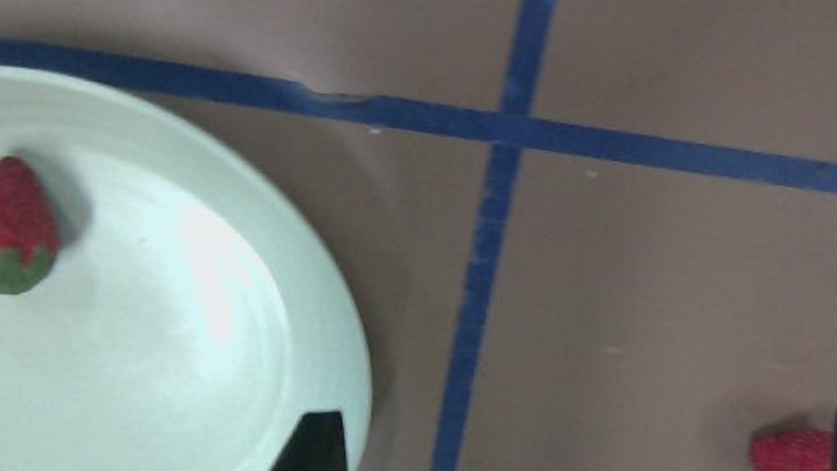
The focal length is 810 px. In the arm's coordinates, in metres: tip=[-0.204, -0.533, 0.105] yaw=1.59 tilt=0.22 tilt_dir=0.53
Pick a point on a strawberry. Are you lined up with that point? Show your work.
Strawberry: at (9, 229)
Spot straight below the gripper: (535, 224)
Offset right in the picture ≈ -0.147 m
Offset up in the picture ≈ 0.015 m
Picture right, in the arm's axes = (cos(yaw), sin(yaw)) = (cos(1.59), sin(1.59)) = (-0.019, 1.000)
Picture up, in the arm's axes = (-sin(yaw), cos(yaw)) = (-1.000, -0.019)
Move = offset right * picture right + offset up * picture up = -0.147 * (-0.019, 1.000) + 0.015 * (-1.000, -0.019) = (-0.012, -0.147) m
Goal = tip + move = (-0.204, -0.533) + (-0.012, -0.147) = (-0.216, -0.680) m
Length of the move = sqrt((-0.012)^2 + (-0.147)^2) = 0.147 m
Lined up (within 0.02 m)? 0.147 >= 0.02, so no
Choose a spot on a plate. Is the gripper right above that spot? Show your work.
Plate: at (137, 388)
Spot straight below the gripper: (535, 224)
Offset right in the picture ≈ -0.128 m
Offset up in the picture ≈ -0.044 m
Picture right, in the arm's axes = (cos(yaw), sin(yaw)) = (cos(1.59), sin(1.59)) = (-0.019, 1.000)
Picture up, in the arm's axes = (-sin(yaw), cos(yaw)) = (-1.000, -0.019)
Move = offset right * picture right + offset up * picture up = -0.128 * (-0.019, 1.000) + (-0.044) * (-1.000, -0.019) = (0.046, -0.127) m
Goal = tip + move = (-0.204, -0.533) + (0.046, -0.127) = (-0.158, -0.660) m
Length of the move = sqrt(0.046^2 + (-0.127)^2) = 0.135 m
Lined up (within 0.02 m)? 0.135 >= 0.02, so no
